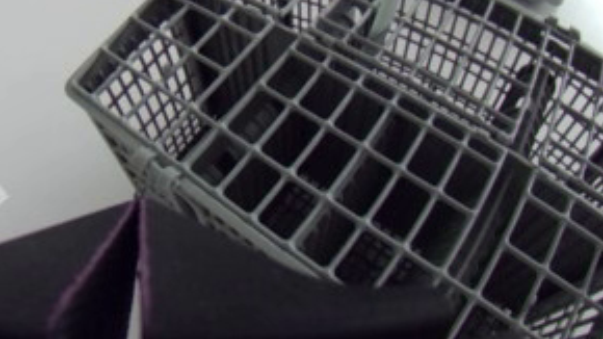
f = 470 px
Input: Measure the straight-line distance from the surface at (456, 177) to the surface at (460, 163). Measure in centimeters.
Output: The distance is about 0.5cm.
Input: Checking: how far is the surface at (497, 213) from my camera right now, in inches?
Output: The surface at (497, 213) sits about 6.0in away.
